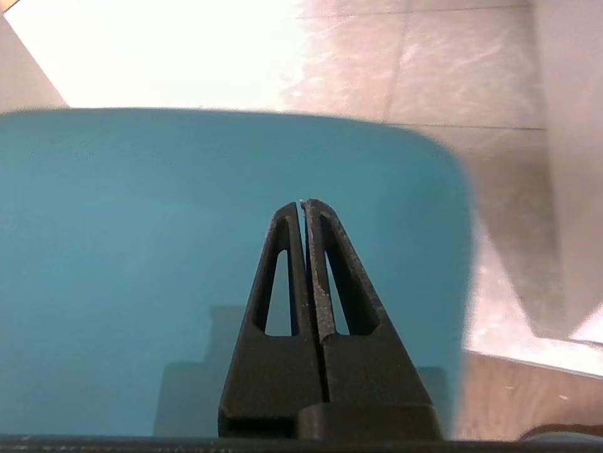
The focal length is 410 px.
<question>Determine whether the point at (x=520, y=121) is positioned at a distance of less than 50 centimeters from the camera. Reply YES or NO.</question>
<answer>NO</answer>
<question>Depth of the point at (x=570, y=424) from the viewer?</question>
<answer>It's roughly 64.9 centimeters from the lens.</answer>
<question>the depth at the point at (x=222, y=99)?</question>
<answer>I'd estimate 131.0 centimeters.</answer>
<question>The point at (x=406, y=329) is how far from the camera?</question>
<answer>It's 17.0 centimeters away.</answer>
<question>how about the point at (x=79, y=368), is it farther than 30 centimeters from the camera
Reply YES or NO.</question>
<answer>NO</answer>
